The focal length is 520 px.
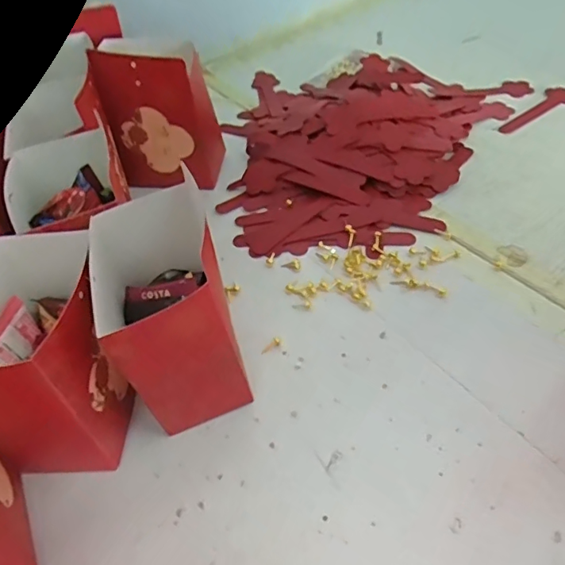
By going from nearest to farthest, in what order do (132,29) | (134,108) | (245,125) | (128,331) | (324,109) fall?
(128,331), (134,108), (324,109), (245,125), (132,29)

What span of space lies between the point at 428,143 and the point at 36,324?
403mm

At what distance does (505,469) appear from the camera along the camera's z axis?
1.096 ft

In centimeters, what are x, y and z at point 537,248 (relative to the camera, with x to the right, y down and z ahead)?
(22.4, -3.0, 45.7)

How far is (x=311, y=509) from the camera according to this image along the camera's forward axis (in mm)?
330

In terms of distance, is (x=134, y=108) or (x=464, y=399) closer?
(x=464, y=399)

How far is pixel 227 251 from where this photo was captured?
1.593 feet

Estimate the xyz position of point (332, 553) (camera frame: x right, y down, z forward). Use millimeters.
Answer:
(30, 162, 312)

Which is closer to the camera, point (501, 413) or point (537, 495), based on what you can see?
point (537, 495)

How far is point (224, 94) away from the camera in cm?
69.2

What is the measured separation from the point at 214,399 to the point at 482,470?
0.591 feet

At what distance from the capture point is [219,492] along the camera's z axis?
1.120ft

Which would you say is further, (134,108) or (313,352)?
(134,108)

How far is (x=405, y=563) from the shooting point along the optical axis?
1.003 ft

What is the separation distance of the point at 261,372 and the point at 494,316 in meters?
0.19

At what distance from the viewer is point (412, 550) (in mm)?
310

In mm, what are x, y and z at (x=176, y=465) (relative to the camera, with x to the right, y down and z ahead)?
(-72, 125, 355)

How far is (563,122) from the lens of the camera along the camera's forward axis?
572 millimetres

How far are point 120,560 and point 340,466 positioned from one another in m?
0.15

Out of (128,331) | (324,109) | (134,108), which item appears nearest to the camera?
(128,331)

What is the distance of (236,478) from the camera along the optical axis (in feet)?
1.14

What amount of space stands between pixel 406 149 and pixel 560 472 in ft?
1.06

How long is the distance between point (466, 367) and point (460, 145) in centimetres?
27.1
